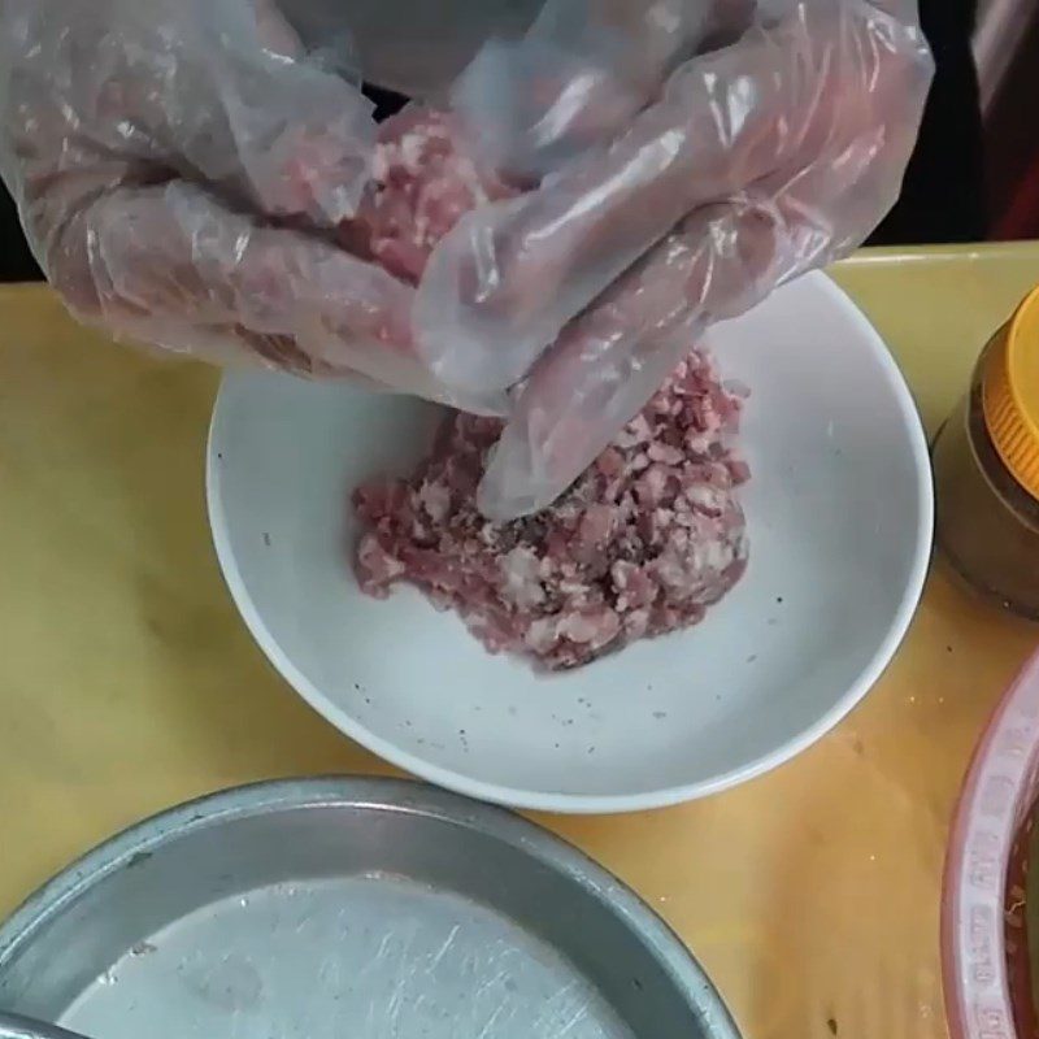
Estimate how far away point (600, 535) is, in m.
0.575
